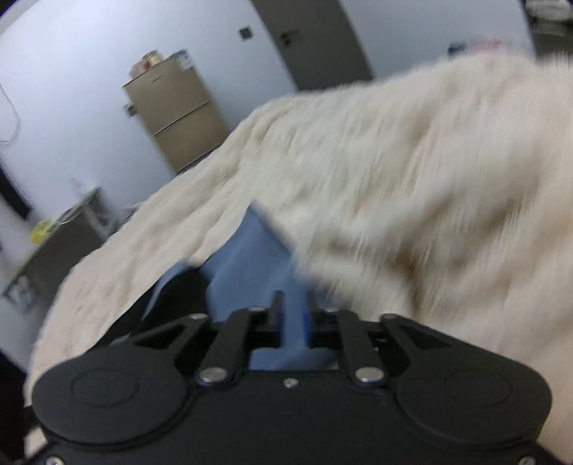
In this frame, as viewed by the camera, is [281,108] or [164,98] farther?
[164,98]

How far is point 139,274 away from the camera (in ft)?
1.556

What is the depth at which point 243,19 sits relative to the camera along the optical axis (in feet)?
4.732

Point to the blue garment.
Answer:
[258,258]

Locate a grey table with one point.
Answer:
[54, 247]

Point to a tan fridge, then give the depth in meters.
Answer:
[176,111], 1.152 meters

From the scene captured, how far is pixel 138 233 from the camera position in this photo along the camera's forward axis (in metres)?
0.592

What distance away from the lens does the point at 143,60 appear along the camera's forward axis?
1.012 m

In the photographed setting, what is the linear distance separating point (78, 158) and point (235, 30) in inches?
54.93

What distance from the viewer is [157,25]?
120.7 cm

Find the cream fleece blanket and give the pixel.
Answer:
[394, 172]

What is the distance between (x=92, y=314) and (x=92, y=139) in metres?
1.432

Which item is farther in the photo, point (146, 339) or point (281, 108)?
point (281, 108)

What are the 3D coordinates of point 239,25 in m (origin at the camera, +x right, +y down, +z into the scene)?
(-0.369, -1.497, 1.449)

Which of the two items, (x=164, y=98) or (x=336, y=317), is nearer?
(x=336, y=317)

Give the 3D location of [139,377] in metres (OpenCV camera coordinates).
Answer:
(-0.035, 0.034, 0.048)

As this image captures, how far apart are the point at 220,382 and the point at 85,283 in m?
0.889

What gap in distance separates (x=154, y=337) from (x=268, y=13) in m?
2.204

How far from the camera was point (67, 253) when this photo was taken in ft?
4.464

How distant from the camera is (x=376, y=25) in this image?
1.510m

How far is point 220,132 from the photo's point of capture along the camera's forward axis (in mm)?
1287
